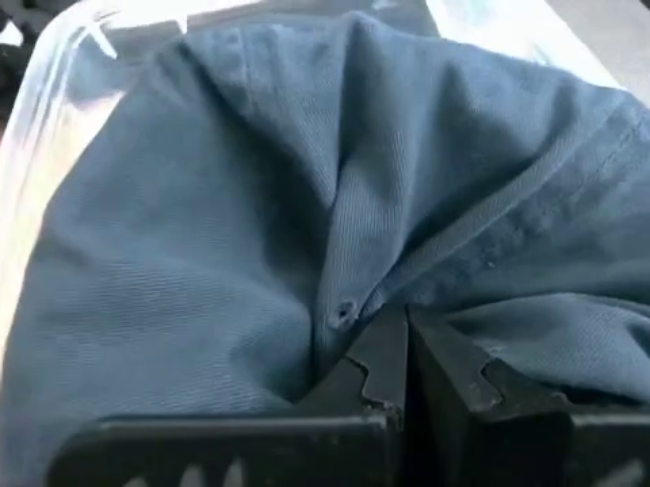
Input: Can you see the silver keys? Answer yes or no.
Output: No.
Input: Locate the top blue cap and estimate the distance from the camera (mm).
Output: (339, 292), 120 mm
